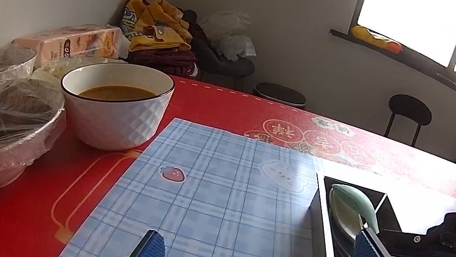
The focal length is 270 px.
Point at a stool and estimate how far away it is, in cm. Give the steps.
Location: (270, 91)
Edges: (255, 86), (305, 101)
Apparent size = √((305 - 255)² + (101 - 86)²) = 52 px
Physical size ≈ 22.3 cm
Depth = focal length · physical size / apparent size = 270 · 22.3 / 52 = 115.8 cm
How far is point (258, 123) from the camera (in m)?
0.46
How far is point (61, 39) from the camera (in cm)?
39.2
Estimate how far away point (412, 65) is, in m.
1.13
